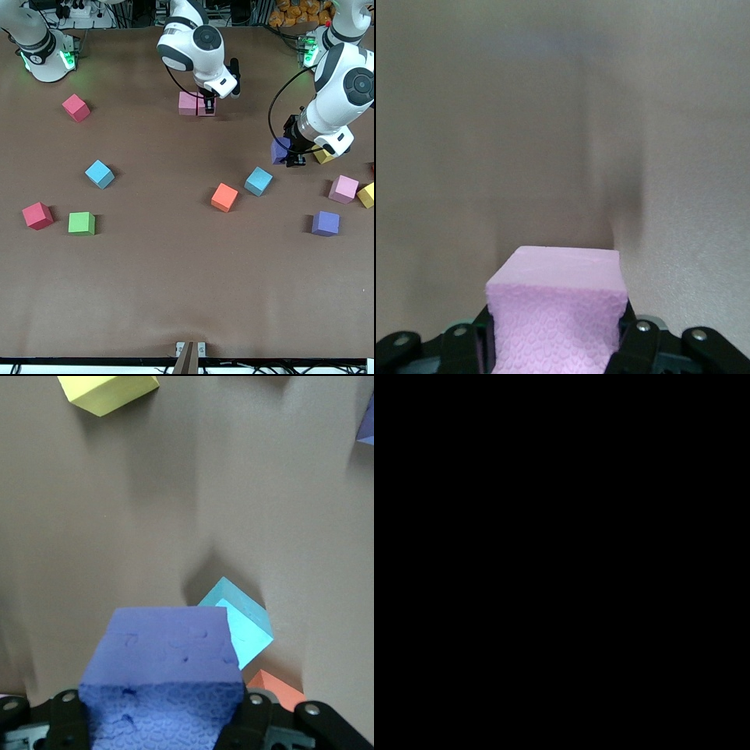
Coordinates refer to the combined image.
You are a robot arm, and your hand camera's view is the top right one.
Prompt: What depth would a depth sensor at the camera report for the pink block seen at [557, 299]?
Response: About 123 millimeters

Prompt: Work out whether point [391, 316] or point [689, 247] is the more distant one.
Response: Point [391, 316]

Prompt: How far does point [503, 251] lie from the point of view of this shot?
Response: About 201 millimeters

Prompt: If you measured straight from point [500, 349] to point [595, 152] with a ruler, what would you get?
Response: About 118 millimeters

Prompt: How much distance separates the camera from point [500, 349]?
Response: About 125 millimeters

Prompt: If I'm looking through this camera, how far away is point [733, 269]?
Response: About 176 millimeters

